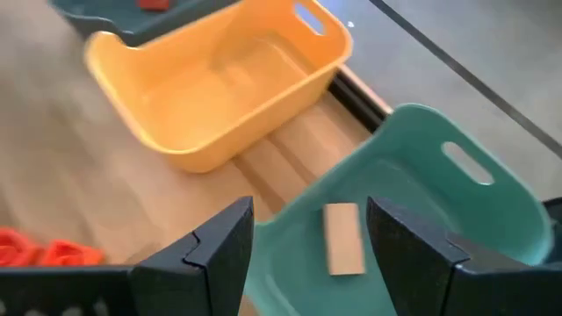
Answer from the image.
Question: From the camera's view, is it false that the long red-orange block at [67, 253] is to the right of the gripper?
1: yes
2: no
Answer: 1

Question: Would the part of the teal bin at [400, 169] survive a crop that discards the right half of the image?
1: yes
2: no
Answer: 2

